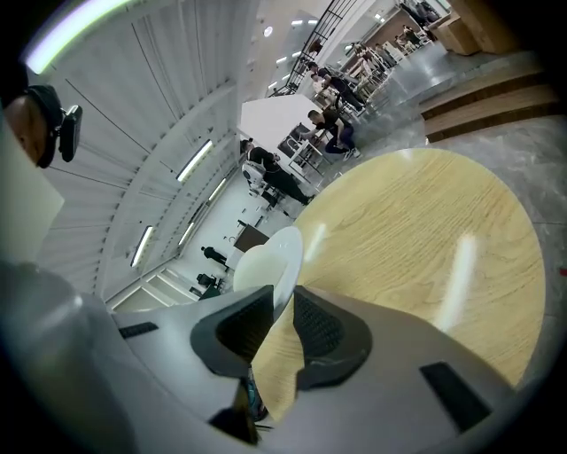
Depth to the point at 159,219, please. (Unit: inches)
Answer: 117.6 in or so.
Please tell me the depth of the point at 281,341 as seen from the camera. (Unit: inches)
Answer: 8.0 in from the camera.
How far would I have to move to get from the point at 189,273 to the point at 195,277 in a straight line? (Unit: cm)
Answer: Straight line: 30.8 cm.
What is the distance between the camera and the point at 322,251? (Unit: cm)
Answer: The depth is 28.3 cm.
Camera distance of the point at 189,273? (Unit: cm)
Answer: Maybe 455.9 cm.
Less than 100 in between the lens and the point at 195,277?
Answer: no
